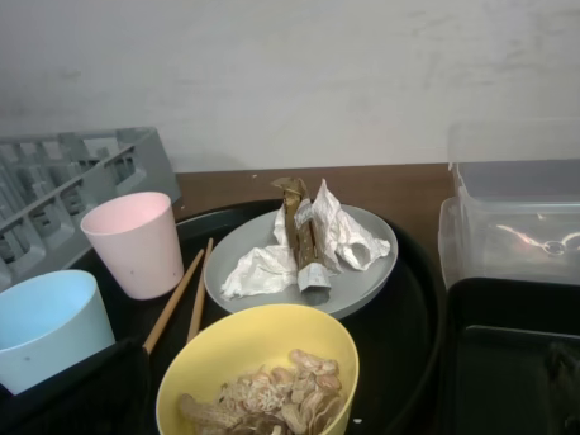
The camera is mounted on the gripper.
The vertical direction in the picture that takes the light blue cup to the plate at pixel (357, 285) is up.
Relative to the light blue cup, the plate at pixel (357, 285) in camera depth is farther.
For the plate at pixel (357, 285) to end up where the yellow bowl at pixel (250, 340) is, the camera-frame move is 8.1 centimeters to the left, 2.5 centimeters down and 7.8 centimeters back.
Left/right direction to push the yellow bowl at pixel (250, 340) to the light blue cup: left.
